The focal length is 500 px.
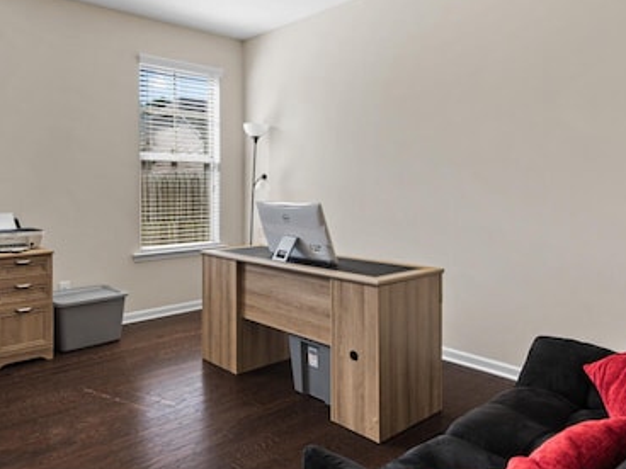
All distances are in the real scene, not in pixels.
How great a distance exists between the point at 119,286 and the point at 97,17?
7.87 feet

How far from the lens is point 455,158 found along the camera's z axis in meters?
3.72

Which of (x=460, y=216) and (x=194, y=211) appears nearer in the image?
(x=460, y=216)

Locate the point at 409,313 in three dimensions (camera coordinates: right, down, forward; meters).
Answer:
(0.47, 0.39, 2.71)

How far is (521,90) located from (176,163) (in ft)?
10.0

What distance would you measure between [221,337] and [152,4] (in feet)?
9.42

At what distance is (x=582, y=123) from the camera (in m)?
3.17

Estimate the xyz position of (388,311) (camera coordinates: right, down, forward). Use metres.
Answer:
(0.35, 0.37, 2.58)

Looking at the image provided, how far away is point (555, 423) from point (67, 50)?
4.12 meters

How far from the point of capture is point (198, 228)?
5115 millimetres

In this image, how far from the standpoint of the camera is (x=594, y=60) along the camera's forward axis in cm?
309

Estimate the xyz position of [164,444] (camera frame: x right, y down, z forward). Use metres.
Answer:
(-0.74, 1.03, 2.48)

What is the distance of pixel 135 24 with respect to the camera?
433 cm

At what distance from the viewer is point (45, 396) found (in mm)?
2916

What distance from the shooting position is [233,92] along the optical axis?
5.23 metres

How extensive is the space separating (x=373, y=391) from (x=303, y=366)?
0.60 meters

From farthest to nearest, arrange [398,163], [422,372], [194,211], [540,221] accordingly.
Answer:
[194,211]
[398,163]
[540,221]
[422,372]

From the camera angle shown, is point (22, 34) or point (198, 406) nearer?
point (198, 406)

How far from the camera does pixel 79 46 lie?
155 inches

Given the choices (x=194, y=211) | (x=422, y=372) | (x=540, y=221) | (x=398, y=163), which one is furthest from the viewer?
(x=194, y=211)

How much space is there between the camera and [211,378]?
10.9 ft

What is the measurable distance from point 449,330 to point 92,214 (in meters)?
3.02

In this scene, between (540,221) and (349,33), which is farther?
(349,33)
